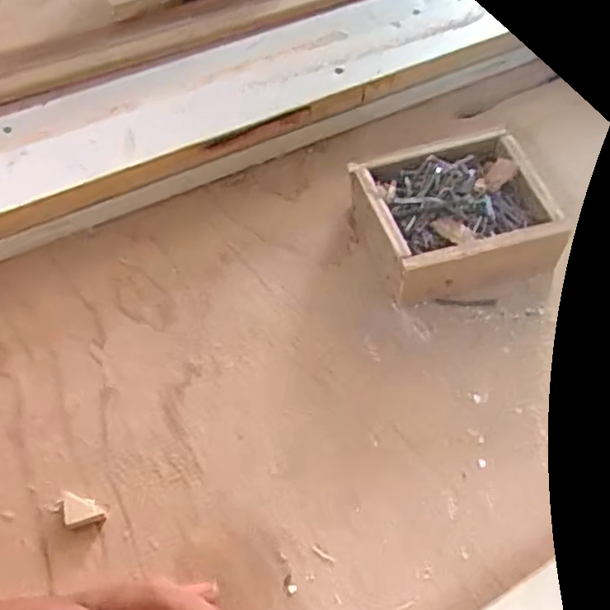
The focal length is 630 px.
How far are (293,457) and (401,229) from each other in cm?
14.7

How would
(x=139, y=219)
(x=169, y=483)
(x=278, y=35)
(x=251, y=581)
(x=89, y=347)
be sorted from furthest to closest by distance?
(x=278, y=35) > (x=139, y=219) > (x=89, y=347) > (x=169, y=483) > (x=251, y=581)

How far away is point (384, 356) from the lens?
360 mm

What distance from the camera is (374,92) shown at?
0.450 metres

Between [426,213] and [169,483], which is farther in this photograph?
[426,213]

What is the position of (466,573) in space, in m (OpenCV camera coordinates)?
(0.076, 0.126, 0.296)

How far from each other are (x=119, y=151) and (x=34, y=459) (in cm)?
19.5

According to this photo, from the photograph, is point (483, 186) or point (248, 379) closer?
point (248, 379)

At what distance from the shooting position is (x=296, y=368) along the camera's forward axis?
35.4cm

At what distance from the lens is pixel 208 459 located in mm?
326

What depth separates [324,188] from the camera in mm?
443

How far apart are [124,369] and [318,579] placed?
156 mm

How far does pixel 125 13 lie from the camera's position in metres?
0.534

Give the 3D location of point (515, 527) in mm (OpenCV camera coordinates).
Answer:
(103, 108, 307)

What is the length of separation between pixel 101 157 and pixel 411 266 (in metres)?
0.207

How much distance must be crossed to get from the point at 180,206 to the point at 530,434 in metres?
0.263

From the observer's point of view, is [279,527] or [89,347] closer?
[279,527]

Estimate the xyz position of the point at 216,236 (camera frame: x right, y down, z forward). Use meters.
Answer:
(-0.058, -0.045, 0.415)

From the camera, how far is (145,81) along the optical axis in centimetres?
47.0

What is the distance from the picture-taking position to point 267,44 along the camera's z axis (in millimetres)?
493

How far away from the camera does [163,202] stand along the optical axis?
0.424 meters

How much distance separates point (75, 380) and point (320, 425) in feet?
0.459

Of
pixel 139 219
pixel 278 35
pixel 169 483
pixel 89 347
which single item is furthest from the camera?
pixel 278 35
